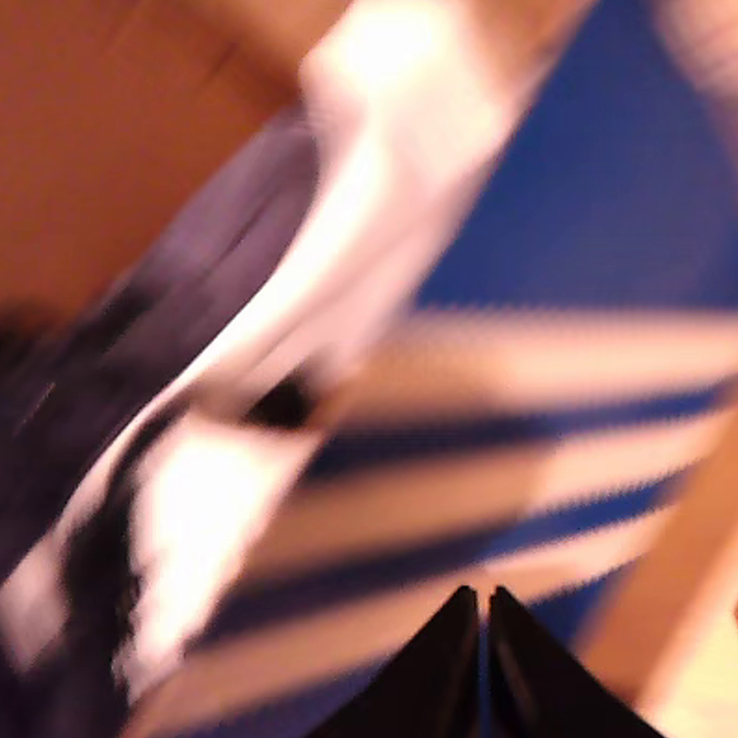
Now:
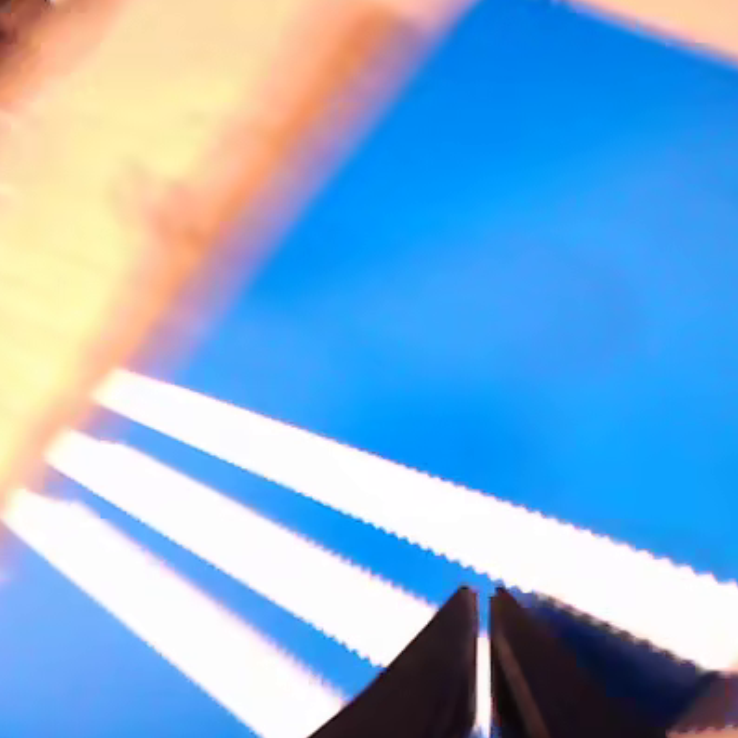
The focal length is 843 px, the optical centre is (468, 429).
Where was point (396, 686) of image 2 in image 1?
on the gripper
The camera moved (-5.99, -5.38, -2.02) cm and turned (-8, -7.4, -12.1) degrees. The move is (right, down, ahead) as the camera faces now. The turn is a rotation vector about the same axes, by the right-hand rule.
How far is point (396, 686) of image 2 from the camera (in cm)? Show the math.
In image 1: it moves with the camera, so can't triangulate
Depth: about 9.7 cm
